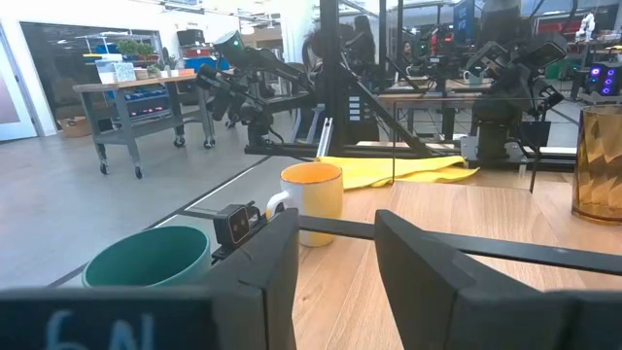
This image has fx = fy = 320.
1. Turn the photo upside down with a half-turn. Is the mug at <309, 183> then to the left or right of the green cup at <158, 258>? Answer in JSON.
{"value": "left"}
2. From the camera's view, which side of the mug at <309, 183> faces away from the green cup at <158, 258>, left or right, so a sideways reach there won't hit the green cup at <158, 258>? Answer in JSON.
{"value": "right"}
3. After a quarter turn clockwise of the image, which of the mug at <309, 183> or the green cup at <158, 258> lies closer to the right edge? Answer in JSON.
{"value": "the mug"}
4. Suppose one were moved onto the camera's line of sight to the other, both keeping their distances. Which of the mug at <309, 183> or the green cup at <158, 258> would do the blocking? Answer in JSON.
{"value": "the green cup"}
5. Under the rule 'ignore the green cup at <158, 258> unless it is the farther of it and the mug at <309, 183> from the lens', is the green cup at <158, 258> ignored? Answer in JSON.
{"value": "yes"}
